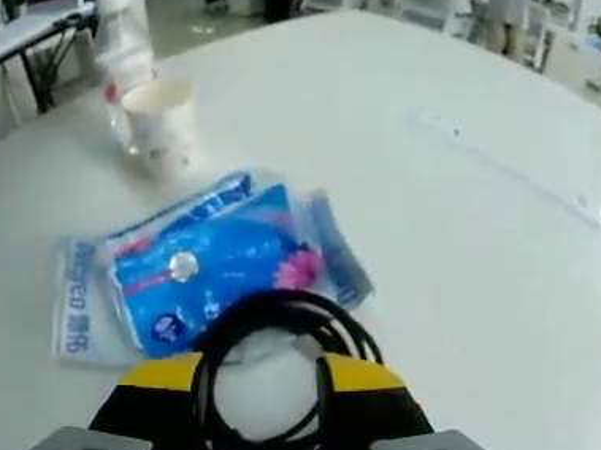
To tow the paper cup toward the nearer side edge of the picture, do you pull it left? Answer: yes
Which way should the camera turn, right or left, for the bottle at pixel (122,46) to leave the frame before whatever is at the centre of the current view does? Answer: right
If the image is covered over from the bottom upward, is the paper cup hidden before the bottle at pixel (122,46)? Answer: yes
